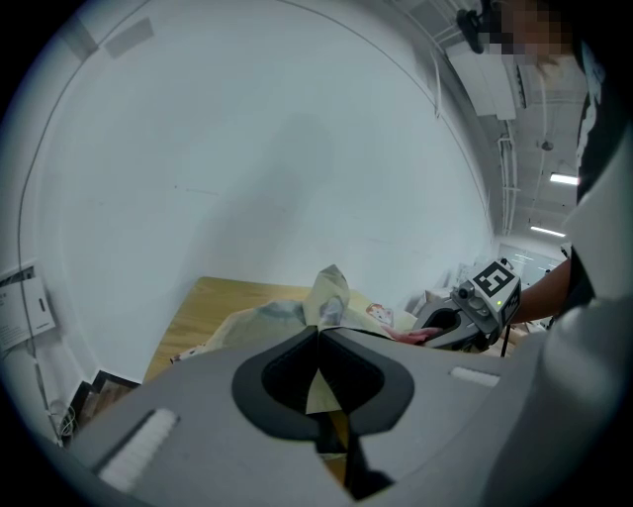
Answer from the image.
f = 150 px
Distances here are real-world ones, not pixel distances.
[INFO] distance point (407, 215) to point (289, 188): 639 millimeters
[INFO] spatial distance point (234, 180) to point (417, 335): 548 millimeters
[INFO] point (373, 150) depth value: 545 millimeters
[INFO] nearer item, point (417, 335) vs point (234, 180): point (417, 335)
